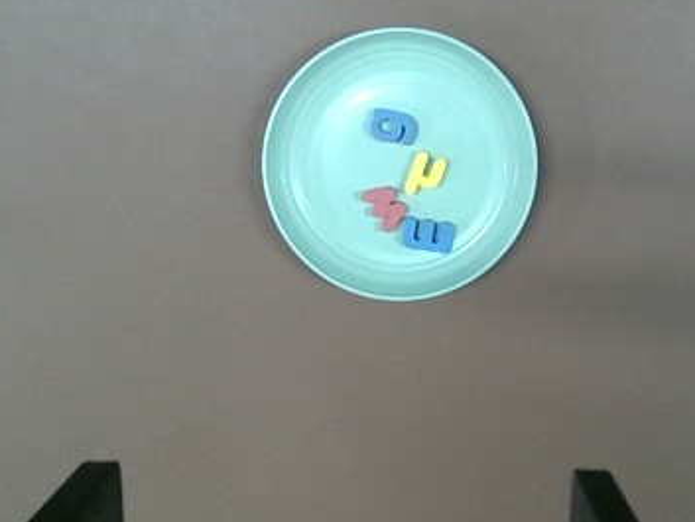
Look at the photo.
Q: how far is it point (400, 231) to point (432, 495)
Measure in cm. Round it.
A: 23 cm
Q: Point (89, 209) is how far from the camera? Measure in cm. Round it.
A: 60 cm
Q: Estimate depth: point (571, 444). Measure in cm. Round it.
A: 62 cm
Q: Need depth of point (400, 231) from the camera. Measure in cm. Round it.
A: 58 cm
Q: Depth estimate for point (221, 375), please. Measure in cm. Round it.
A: 63 cm
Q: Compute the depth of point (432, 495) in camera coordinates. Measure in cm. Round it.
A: 64 cm
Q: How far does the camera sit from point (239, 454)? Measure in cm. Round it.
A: 65 cm
